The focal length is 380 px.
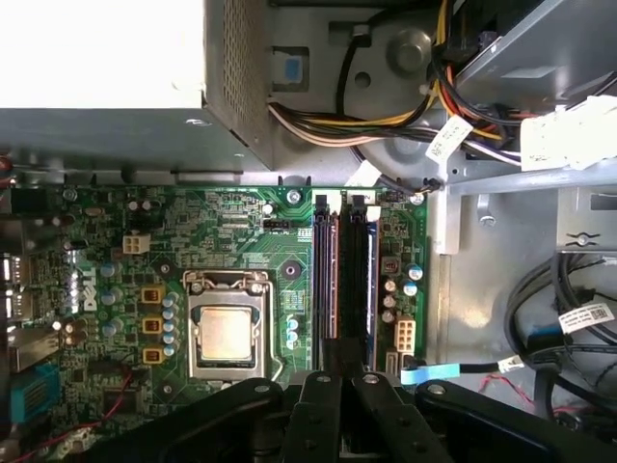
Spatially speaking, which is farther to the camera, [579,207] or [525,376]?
[525,376]

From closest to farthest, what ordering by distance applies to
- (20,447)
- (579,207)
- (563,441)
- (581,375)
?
(563,441), (579,207), (20,447), (581,375)

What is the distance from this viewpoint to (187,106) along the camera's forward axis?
0.081m

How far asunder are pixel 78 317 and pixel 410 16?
0.270 meters

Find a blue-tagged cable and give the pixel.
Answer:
(453, 369)

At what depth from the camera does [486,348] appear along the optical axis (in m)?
0.250

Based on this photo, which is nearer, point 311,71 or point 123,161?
point 123,161

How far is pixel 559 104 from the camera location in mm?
217

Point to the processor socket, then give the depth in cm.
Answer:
(227,333), 22.5 cm

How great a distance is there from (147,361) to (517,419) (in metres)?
0.202

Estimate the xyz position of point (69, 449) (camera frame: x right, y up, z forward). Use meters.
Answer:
(-0.149, -0.134, 0.235)

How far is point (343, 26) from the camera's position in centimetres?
22.7

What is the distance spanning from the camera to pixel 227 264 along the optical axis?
0.228 meters

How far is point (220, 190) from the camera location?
0.225m

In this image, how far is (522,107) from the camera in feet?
0.714

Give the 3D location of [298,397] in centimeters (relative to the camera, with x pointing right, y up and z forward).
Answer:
(-0.3, -4.8, 11.2)

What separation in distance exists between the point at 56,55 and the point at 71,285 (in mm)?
187

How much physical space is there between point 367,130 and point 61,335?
0.222 m

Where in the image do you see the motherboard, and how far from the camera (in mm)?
(241, 231), 226 mm

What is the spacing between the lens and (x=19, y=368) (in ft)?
0.676
